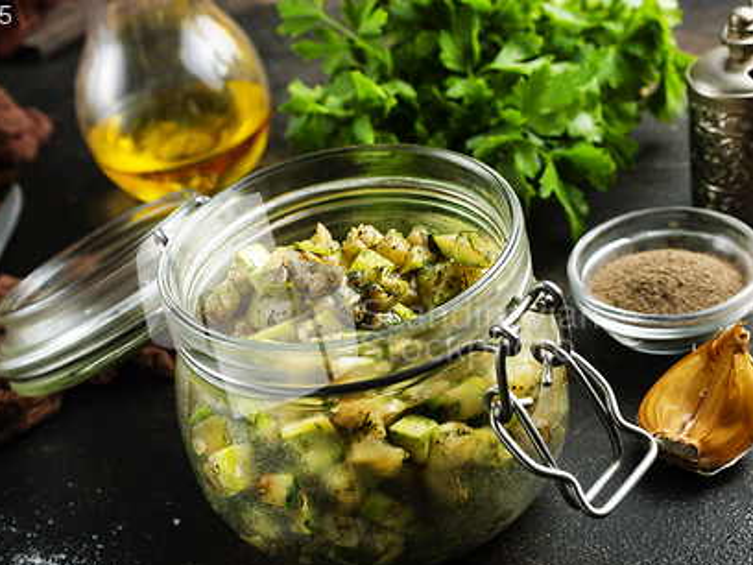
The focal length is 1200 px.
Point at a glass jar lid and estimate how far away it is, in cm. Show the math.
Location: (87, 303)
Edge pixels: (10, 381), (194, 192)
Apparent size = √((194 − 10)² + (381 − 192)²) = 264 px
True size ≈ 7.4 cm
Distance from the camera = focal length × true size / apparent size = 1200 × 7.4 / 264 = 33.6 cm
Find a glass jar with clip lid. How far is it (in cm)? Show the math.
Location: (340, 388)
Edge pixels: (30, 277), (650, 460)
Apparent size = √((650 − 30)² + (460 − 277)²) = 646 px
True size ≈ 15.5 cm
Distance from the camera = focal length × true size / apparent size = 1200 × 15.5 / 646 = 28.8 cm
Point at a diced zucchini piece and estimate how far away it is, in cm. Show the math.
Location: (377, 456)
Edge pixels: (349, 449), (403, 462)
Apparent size = √((403 − 349)² + (462 − 449)²) = 56 px
True size ≈ 1.3 cm
Distance from the camera = focal length × true size / apparent size = 1200 × 1.3 / 56 = 27.9 cm
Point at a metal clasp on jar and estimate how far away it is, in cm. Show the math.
Location: (589, 386)
Edge pixels: (515, 309), (611, 510)
Apparent size = √((611 − 515)² + (510 − 309)²) = 223 px
True size ≈ 5.3 cm
Distance from the camera = focal length × true size / apparent size = 1200 × 5.3 / 223 = 28.5 cm
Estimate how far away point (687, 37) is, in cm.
52.1
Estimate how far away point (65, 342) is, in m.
0.331
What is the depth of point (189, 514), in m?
0.343
